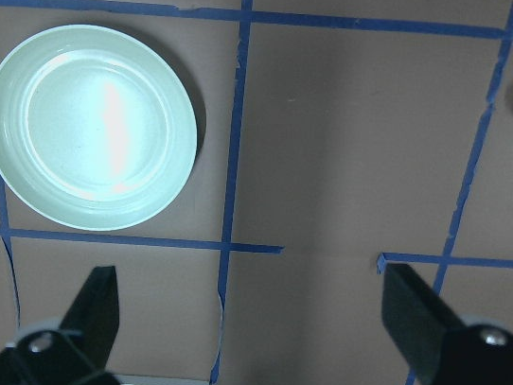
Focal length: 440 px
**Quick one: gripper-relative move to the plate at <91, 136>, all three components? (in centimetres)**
Left 13.9cm, up 1.3cm, forward 27.3cm

